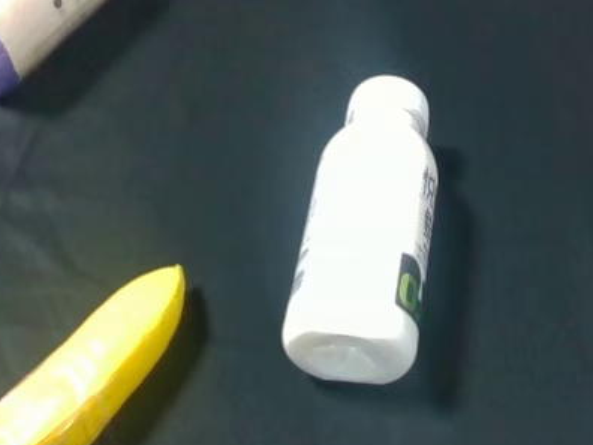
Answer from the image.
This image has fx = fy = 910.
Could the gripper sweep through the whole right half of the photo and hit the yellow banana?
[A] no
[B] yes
[A]
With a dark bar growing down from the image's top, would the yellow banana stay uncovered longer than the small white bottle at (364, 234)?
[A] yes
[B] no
[A]
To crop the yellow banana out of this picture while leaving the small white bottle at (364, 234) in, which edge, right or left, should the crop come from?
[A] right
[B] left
[B]
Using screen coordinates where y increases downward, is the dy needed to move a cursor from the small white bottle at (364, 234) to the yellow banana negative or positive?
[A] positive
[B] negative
[A]
